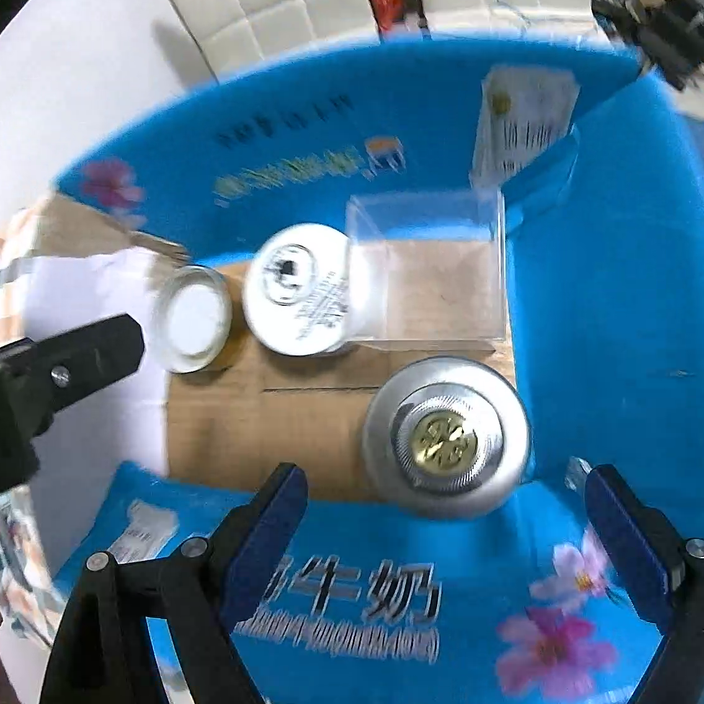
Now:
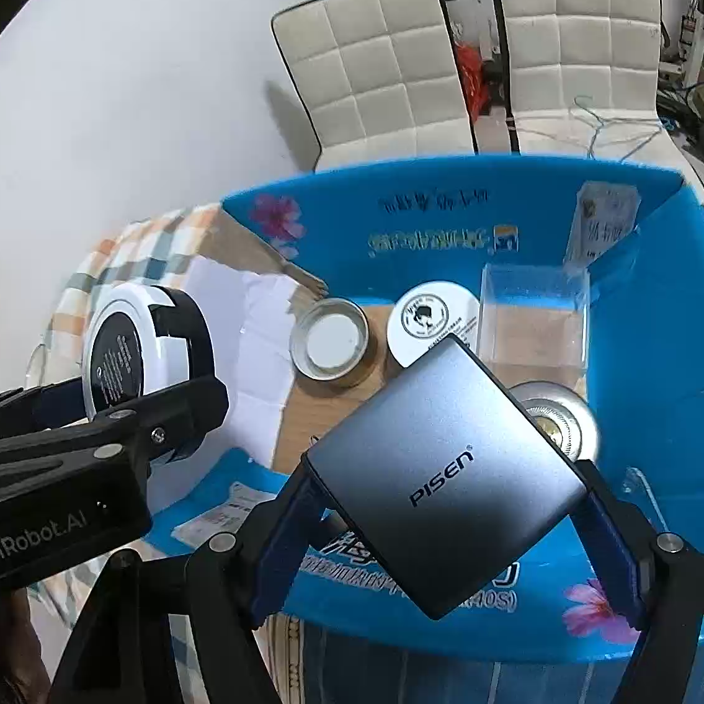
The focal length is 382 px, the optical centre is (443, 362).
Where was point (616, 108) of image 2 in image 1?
[544, 7]
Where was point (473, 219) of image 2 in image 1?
[337, 136]
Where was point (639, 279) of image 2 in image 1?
[579, 201]
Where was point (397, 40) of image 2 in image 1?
out of view
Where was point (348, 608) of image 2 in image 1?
[255, 664]
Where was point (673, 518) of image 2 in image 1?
hidden
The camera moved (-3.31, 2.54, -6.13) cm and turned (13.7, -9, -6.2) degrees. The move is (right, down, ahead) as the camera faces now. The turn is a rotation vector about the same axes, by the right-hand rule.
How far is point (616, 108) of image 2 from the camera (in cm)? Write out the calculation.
Same point in image 1: (544, 7)
Lens distortion: too large to triangulate
Depth ≈ 73.9 cm
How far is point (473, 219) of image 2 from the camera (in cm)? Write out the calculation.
Same point in image 1: (337, 136)
Lens distortion: too large to triangulate
Depth ≈ 23.4 cm
